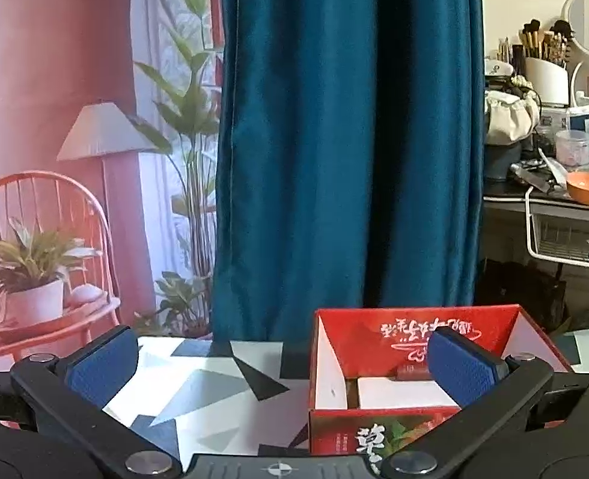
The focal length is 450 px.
How far is pixel (45, 95) from where the picture was taken (m)? -> 0.812 metres.
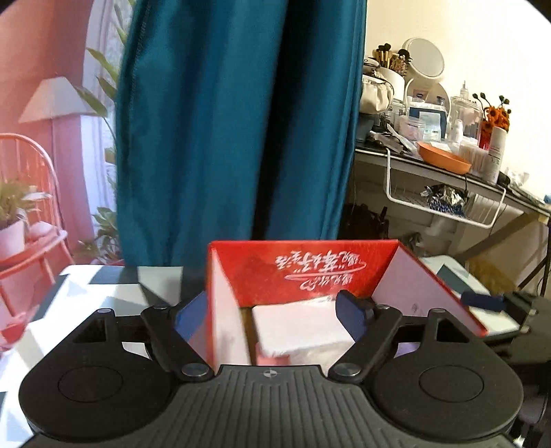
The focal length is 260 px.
How far is pixel (166, 180) from where the picture was taken (m)? -> 0.383 metres.
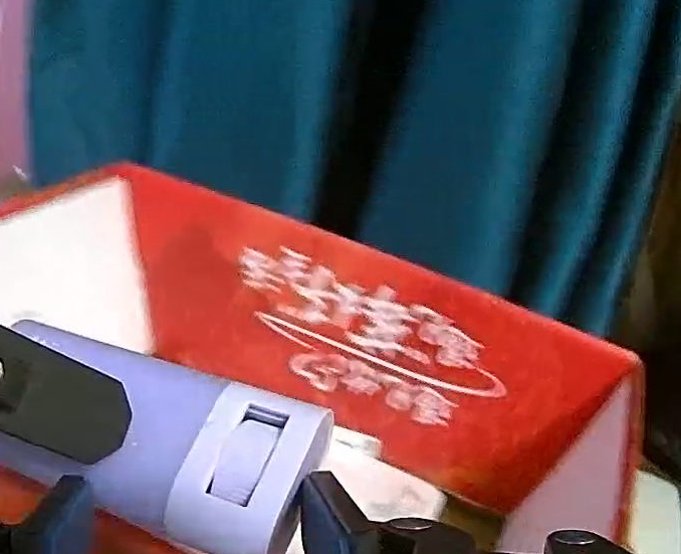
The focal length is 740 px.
How far is pixel (290, 248) from where the picture was taken (m)? -> 0.390 metres.
